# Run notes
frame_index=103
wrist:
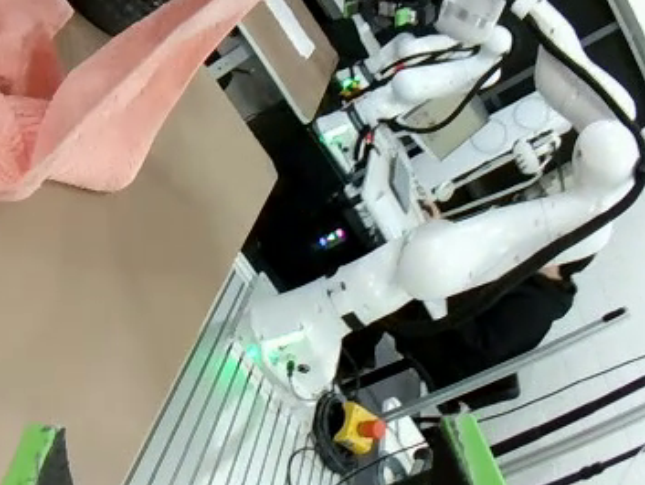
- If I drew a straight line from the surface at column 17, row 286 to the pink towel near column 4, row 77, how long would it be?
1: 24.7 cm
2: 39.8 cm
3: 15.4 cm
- 1
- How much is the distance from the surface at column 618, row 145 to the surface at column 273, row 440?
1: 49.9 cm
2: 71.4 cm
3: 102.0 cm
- 2
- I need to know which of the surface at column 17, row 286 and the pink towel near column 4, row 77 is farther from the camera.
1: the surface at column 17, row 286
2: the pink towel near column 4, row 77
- 2
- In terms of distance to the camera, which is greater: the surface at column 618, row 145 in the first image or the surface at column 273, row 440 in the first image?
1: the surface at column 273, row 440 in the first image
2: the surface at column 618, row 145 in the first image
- 1
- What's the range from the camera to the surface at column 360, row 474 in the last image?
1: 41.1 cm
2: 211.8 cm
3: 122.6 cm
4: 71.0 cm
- 3
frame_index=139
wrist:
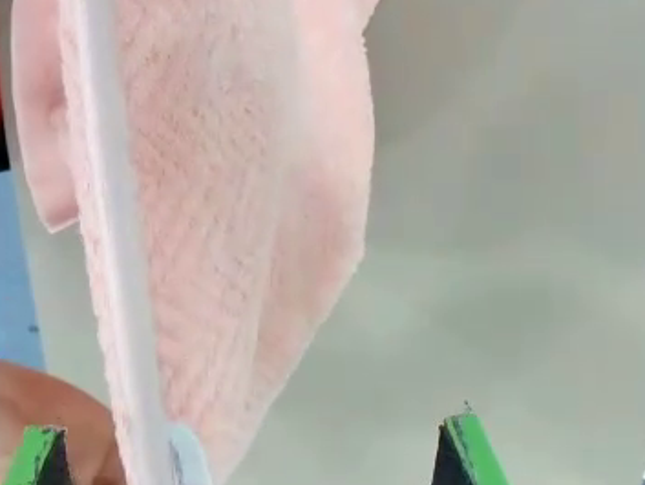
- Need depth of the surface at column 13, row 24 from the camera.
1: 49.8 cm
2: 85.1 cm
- 1
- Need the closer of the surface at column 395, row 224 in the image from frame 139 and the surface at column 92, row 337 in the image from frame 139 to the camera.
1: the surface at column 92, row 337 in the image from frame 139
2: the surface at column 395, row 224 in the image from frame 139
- 2
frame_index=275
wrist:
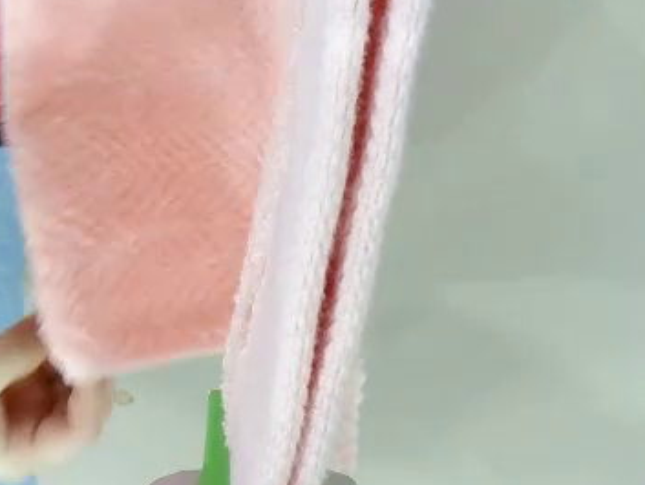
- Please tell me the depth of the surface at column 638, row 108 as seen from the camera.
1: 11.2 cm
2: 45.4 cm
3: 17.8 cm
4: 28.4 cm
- 2
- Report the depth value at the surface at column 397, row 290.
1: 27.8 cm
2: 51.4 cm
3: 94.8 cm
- 2
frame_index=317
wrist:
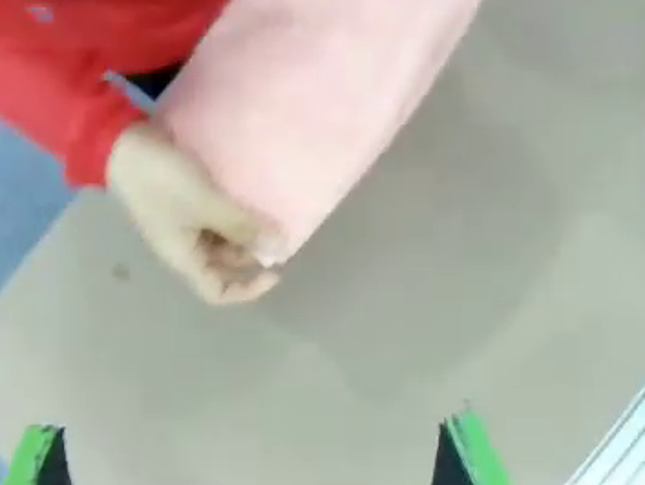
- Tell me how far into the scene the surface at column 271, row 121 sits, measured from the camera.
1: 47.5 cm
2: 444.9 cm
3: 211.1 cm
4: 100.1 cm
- 1
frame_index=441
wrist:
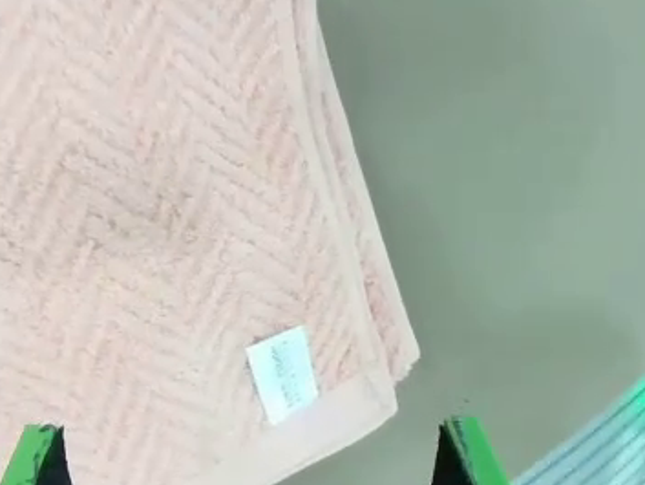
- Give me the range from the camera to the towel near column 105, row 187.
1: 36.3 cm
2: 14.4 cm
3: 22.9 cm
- 3
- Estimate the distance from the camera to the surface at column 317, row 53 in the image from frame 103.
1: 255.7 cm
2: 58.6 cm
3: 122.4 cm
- 1
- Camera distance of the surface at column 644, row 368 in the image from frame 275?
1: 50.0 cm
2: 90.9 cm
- 1
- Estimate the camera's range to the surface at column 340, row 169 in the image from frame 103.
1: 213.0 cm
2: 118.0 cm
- 1
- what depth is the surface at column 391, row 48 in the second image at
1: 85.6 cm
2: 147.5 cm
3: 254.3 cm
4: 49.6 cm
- 4
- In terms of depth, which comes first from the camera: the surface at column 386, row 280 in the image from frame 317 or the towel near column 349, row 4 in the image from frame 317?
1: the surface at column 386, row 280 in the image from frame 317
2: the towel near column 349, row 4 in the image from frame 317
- 2
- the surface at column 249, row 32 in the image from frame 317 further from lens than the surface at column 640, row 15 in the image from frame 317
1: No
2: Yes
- 1
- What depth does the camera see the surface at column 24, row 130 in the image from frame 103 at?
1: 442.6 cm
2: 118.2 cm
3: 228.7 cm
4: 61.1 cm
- 4
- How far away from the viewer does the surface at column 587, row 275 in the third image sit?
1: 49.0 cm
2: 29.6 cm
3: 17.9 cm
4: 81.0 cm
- 1
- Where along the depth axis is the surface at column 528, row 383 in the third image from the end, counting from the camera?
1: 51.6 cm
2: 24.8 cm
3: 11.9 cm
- 1
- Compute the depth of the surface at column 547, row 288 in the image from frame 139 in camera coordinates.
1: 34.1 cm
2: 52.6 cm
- 2
